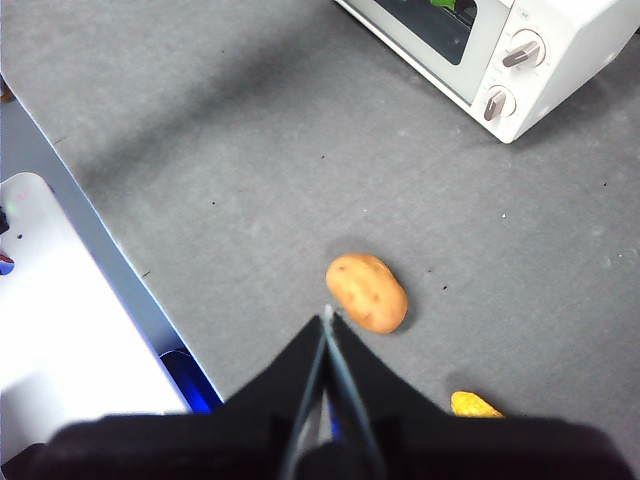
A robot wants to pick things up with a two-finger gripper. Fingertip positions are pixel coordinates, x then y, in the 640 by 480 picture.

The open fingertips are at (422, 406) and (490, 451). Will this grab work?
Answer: No

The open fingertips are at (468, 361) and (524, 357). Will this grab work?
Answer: No

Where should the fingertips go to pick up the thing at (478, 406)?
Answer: [[465, 381], [470, 422]]

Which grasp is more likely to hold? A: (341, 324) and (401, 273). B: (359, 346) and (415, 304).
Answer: A

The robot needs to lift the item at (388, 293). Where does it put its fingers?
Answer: [[336, 316], [397, 271]]

